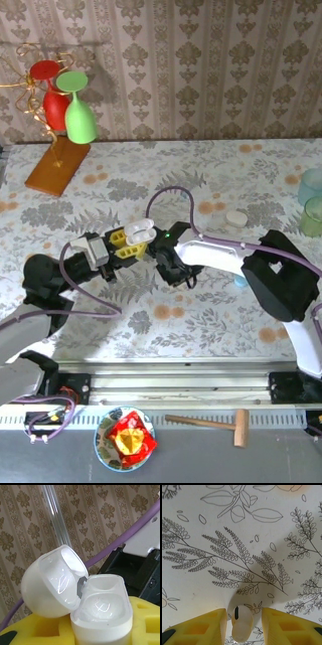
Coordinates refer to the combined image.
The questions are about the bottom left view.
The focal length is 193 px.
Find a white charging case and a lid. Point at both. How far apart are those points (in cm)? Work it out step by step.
White charging case: at (101, 616), depth ≈ 6.1 cm
Lid: at (52, 584), depth ≈ 5.8 cm
Offset in the image plane ≈ 1.8 cm
Depth offset = 6.1 - 5.8 = 0.3 cm
Distance = √(offset in the image plane² + depth offset²) = √(1.8² + 0.3²) = 1.8 cm
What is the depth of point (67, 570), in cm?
6.9
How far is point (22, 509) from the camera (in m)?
0.774
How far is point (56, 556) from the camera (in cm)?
7.2
